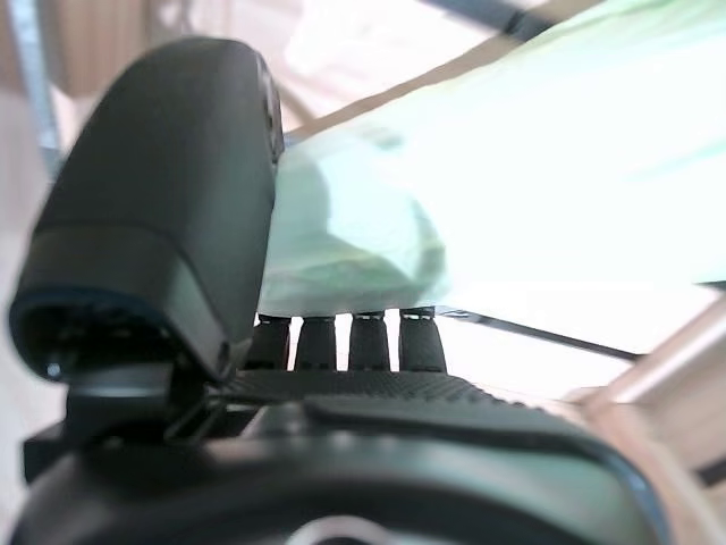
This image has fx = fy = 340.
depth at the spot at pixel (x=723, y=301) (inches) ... 8
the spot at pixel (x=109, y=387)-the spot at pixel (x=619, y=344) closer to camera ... spot at pixel (x=109, y=387)
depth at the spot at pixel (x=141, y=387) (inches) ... 2
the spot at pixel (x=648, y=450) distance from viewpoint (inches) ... 9
